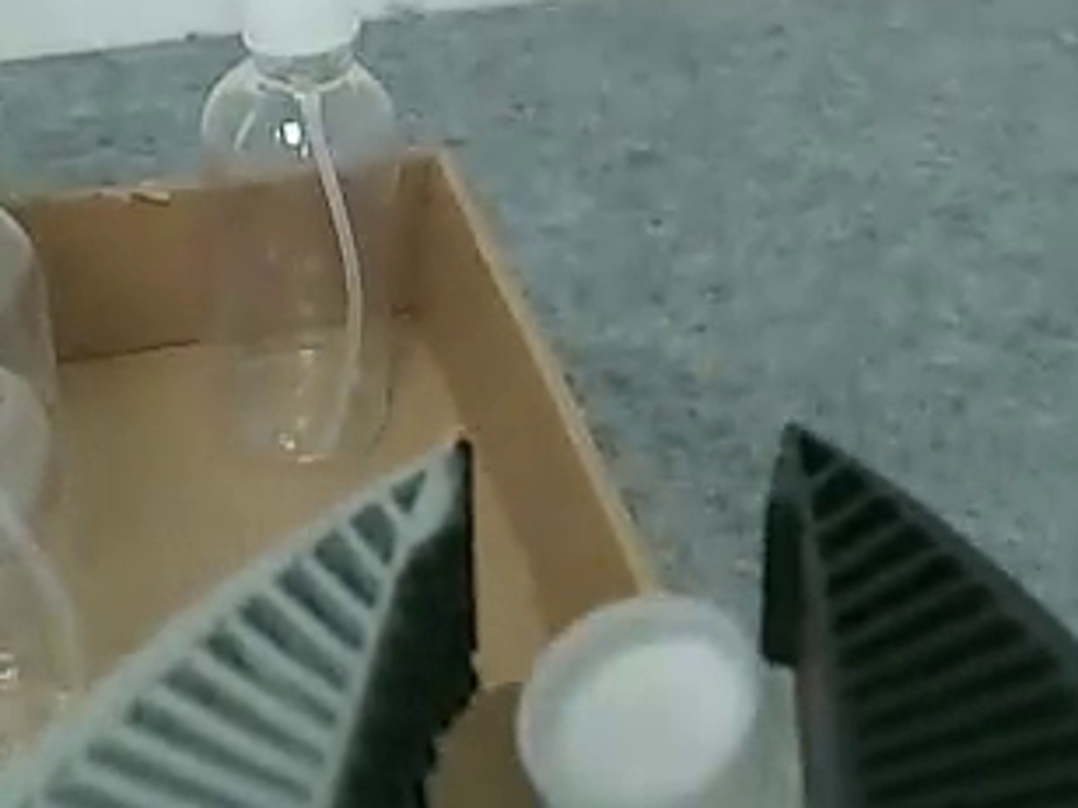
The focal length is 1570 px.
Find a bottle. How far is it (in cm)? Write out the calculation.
Position in the image: (299, 127)
Opposite edges: (206, 154), (401, 143)
Size in pixels = sqrt((401 - 206)**2 + (154 - 143)**2) = 195 px
Real size ~ 4.6 cm
Distance from the camera = focal length * real size / size in pixels = 1570 * 4.6 / 195 = 37.0 cm
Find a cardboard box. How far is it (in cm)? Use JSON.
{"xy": [173, 505], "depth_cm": 40.7}
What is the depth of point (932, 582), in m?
0.104
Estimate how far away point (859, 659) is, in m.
0.097
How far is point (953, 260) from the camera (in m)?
0.514
